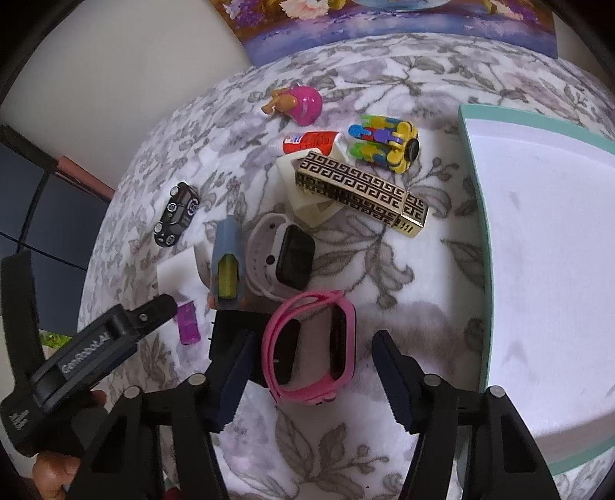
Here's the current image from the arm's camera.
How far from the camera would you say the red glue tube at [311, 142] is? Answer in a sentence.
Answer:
The photo places the red glue tube at [311, 142] at a depth of 16.6 centimeters.
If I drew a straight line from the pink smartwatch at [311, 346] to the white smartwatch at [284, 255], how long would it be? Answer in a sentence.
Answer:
The direct distance between the pink smartwatch at [311, 346] and the white smartwatch at [284, 255] works out to 5.8 centimeters.
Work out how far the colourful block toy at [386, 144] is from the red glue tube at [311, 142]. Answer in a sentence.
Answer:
The red glue tube at [311, 142] lies at a distance from the colourful block toy at [386, 144] of about 6.4 centimeters.
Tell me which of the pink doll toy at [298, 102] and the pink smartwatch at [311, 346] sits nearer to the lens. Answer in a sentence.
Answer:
Looking at the pink doll toy at [298, 102] and the pink smartwatch at [311, 346], the camera sits closer to the pink smartwatch.
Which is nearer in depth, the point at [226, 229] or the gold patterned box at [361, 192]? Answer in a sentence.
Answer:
Checking the point at [226, 229] against the gold patterned box at [361, 192], the one with less depth is the gold patterned box at [361, 192].
